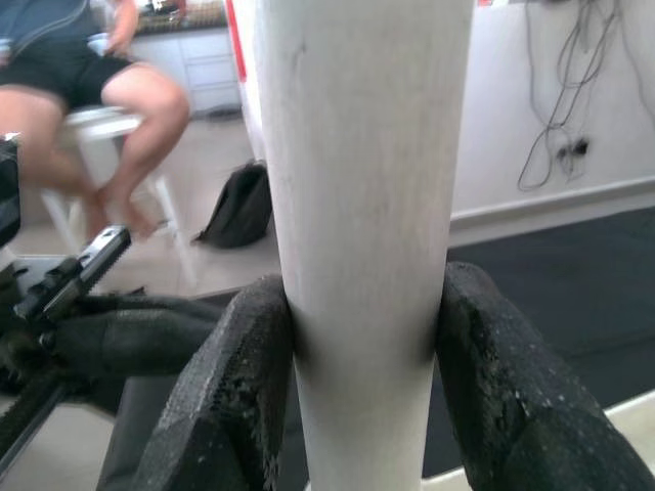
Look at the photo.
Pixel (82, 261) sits 8 inches from the camera.
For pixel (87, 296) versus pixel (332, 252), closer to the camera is pixel (332, 252).
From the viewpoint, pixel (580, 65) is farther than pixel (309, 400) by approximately 39 inches.
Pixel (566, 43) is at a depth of 41 inches.
